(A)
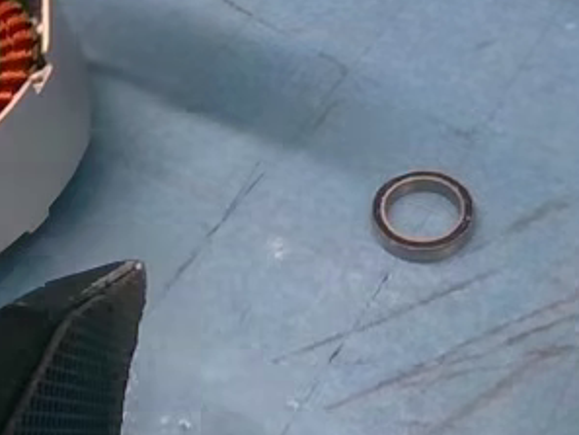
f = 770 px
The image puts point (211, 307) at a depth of 152 millimetres.
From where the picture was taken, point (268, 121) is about 179 millimetres away.
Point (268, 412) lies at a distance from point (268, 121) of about 70 millimetres.
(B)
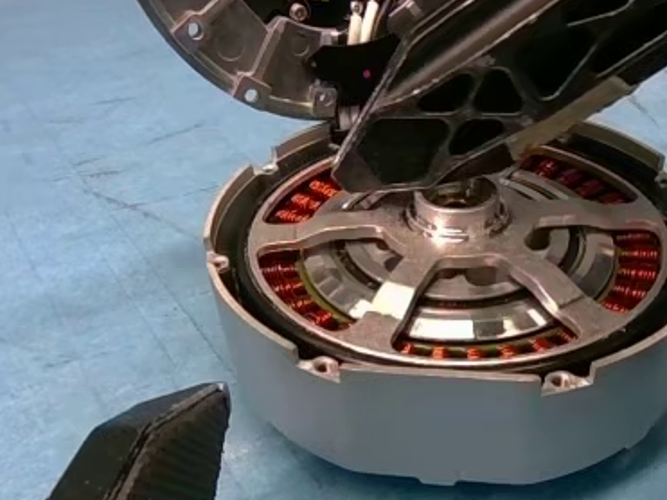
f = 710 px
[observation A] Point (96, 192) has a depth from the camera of 174 millimetres.
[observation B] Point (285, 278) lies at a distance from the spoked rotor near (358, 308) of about 17 millimetres.
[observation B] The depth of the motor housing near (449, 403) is 104 millimetres.
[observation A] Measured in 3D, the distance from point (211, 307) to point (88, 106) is 56 millimetres.
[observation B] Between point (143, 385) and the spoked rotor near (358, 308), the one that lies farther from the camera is point (143, 385).
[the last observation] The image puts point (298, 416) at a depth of 117 millimetres.
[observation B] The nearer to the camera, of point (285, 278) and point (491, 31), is point (491, 31).
